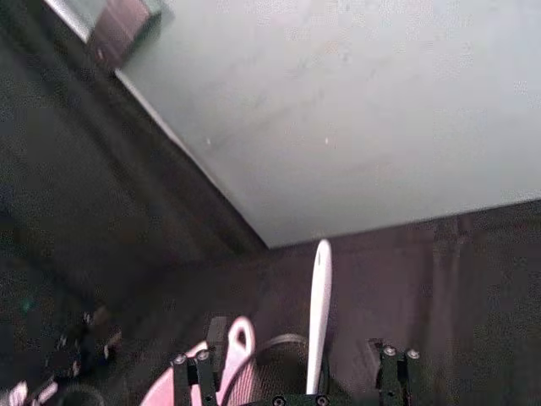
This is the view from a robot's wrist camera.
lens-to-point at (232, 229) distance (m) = 1.063
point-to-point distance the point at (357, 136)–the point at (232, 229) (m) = 0.508
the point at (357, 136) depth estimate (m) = 0.733
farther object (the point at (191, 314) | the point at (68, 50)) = point at (68, 50)
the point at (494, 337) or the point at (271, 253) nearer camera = point at (494, 337)
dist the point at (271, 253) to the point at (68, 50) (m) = 0.769
